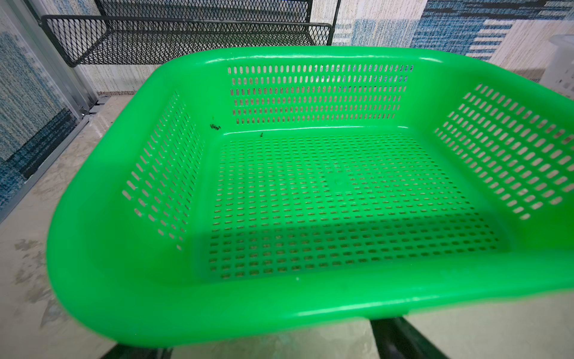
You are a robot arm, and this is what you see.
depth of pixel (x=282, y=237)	18.0 centimeters
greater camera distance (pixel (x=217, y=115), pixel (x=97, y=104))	pixel (x=97, y=104)
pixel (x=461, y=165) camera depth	24.1 centimeters
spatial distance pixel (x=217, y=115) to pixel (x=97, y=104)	28.4 centimeters
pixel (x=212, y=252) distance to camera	17.0 centimeters
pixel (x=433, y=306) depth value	7.6 centimeters
